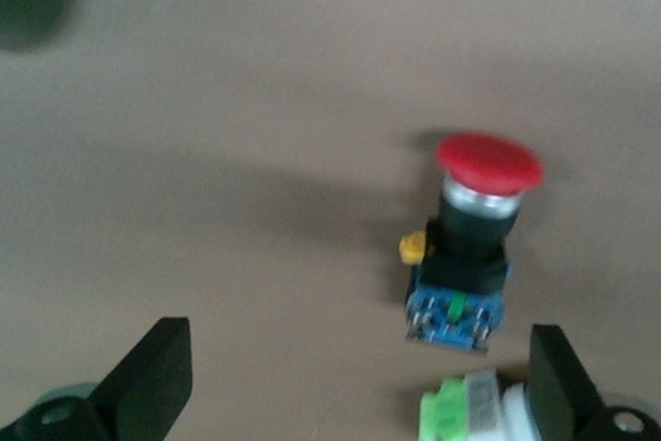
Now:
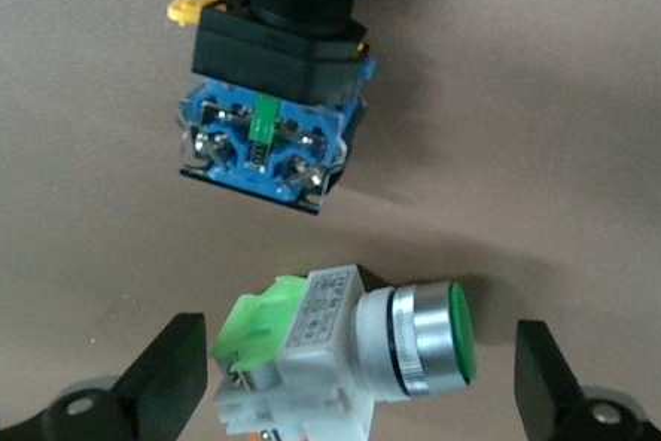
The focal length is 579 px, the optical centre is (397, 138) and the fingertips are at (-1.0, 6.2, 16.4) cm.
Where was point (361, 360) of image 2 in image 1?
[515, 435]
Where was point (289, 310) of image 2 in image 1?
[461, 404]
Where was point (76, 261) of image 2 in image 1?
[310, 381]
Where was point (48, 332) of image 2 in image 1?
[286, 428]
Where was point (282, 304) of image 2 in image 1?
[454, 400]
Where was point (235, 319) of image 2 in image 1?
[426, 412]
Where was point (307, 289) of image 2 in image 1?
[468, 388]
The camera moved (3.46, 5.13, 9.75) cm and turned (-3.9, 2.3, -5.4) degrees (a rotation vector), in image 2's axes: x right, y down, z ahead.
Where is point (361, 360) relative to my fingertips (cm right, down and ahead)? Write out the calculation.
Same point in image 1: (515, 435)
Lens distortion: small
With the camera's turn undone = (515, 435) rotated by (3.9, -2.3, 5.4) degrees = (462, 393)
Shift in x = 462 - 361 = 101 px
Pixels from centre = 462 - 397 = 65 px
Depth = (focal length × move right - pixels from centre × move ahead) / shift = (579 × 3.46 - 65 × 9.75) / 101 = (2003.34 - 633.75) / 101 = 1369.59 / 101 = 13.6 cm
Right of the camera = (x - centre x) × depth / focal length = (361 - 397) × 13.6 / 579 = -0.8 cm
Down from the camera = (y - centre y) × depth / focal length = (360 - 138) × 13.6 / 579 = 5.2 cm
Offset = (right, down, depth) - fingertips = (-0.8, 5.2, 13.6) - (-1.0, 6.2, 16.4) = (0.2, -1.0, -2.8) cm
Between the fingers? maybe
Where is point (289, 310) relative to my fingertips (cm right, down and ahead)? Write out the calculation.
Same point in image 1: (461, 404)
Lens distortion: small
With the camera's turn undone = (461, 404) rotated by (3.9, -2.3, 5.4) degrees = (413, 361)
Shift in x = 413 - 289 = 124 px
Pixels from centre = 413 - 397 = 16 px
Depth = (focal length × move right - pixels from centre × move ahead) / shift = (579 × 3.46 - 16 × 9.75) / 124 = (2003.34 - 156) / 124 = 1847.34 / 124 = 14.9 cm
Right of the camera = (x - centre x) × depth / focal length = (289 - 397) × 14.9 / 579 = -2.8 cm
Down from the camera = (y - centre y) × depth / focal length = (310 - 138) × 14.9 / 579 = 4.4 cm
Offset = (right, down, depth) - fingertips = (-2.8, 4.4, 14.9) - (-1.0, 6.2, 16.4) = (-1.8, -1.8, -1.5) cm
Between the fingers? no
